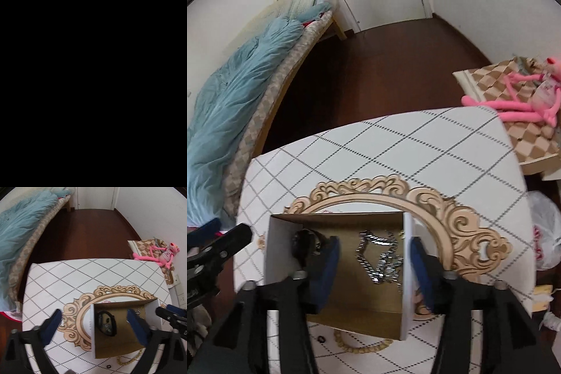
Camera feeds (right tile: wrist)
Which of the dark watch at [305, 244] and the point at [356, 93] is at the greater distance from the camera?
point at [356, 93]
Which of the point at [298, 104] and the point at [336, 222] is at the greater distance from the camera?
point at [298, 104]
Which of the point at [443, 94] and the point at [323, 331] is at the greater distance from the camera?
point at [443, 94]
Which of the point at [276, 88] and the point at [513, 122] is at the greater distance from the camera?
point at [276, 88]
